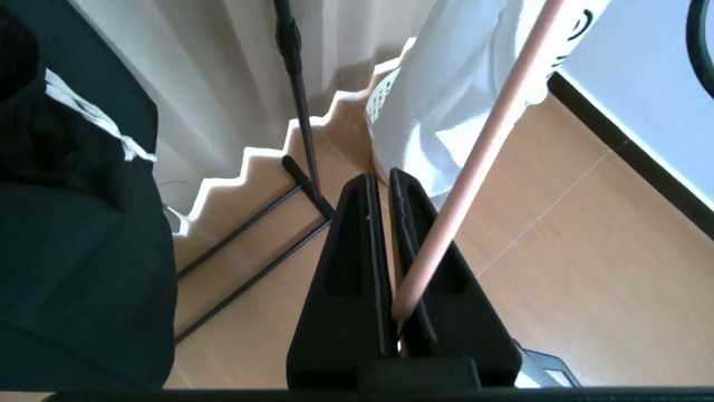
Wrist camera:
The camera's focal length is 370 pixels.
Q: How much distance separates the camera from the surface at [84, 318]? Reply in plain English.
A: The surface at [84, 318] appears at a camera distance of 12.6 inches.
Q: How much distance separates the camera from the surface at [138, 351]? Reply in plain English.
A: The surface at [138, 351] appears at a camera distance of 16.5 inches.
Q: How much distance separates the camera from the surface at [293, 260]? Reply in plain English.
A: The surface at [293, 260] appears at a camera distance of 48.0 inches.
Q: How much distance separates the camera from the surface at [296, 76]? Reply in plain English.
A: The surface at [296, 76] appears at a camera distance of 22.5 inches.
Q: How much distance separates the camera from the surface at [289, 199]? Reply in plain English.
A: The surface at [289, 199] appears at a camera distance of 50.9 inches.
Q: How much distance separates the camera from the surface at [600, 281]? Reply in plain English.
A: The surface at [600, 281] appears at a camera distance of 48.1 inches.
